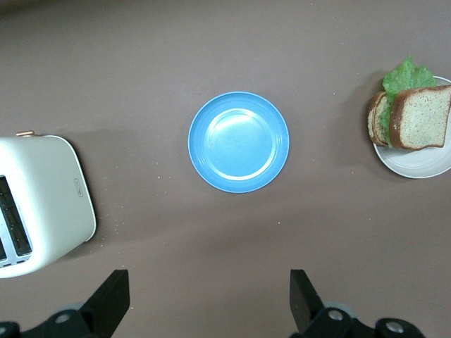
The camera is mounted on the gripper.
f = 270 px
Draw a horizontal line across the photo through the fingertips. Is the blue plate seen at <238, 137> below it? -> no
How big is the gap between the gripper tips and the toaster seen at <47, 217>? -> 39 centimeters
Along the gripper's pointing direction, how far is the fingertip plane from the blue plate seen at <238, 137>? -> 39 centimeters
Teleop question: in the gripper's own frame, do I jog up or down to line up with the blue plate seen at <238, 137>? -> up
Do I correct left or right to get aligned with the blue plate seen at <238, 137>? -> right
